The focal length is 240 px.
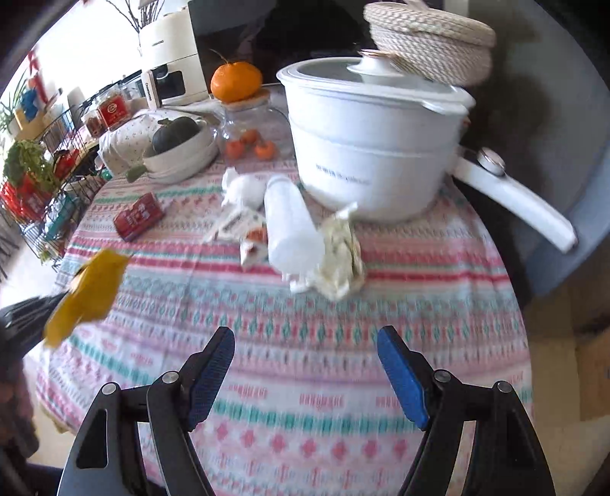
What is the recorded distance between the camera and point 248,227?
26.9 cm

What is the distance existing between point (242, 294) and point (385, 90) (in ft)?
0.81

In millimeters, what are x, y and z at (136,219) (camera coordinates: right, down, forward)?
(-267, -76, 293)

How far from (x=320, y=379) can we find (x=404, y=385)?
0.14 metres

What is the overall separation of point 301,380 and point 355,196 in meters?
0.20

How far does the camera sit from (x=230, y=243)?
298 mm

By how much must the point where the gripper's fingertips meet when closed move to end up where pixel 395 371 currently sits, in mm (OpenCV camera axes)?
(38, 8, -39)

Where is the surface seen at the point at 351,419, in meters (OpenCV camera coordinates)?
(0.041, 0.138, 0.179)

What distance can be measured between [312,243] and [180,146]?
320 mm

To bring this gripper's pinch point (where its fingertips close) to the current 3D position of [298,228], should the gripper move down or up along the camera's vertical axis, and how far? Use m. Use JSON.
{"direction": "up", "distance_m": 0.070}

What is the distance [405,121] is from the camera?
162mm

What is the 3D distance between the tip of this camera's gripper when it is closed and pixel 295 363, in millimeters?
101

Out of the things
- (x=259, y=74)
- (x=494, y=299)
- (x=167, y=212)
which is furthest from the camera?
(x=167, y=212)

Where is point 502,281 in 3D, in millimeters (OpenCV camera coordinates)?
(262, 17, 233)

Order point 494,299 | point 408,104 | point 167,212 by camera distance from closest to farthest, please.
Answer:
point 408,104 → point 494,299 → point 167,212

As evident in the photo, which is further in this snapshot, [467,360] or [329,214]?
[329,214]

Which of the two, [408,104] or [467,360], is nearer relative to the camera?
[408,104]

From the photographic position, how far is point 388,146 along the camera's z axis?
18.8 centimetres

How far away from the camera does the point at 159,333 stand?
23.4cm

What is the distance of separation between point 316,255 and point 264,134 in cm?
26.6

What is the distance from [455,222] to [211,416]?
383 millimetres

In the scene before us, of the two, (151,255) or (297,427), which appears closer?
(297,427)

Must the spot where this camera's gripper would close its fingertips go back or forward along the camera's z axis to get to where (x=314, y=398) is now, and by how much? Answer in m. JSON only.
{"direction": "forward", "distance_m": 0.065}

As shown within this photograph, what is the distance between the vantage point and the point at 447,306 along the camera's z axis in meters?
0.23

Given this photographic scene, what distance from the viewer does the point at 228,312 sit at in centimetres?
24.6

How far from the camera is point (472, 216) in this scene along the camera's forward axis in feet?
0.97

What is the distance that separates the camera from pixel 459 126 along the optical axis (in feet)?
0.61
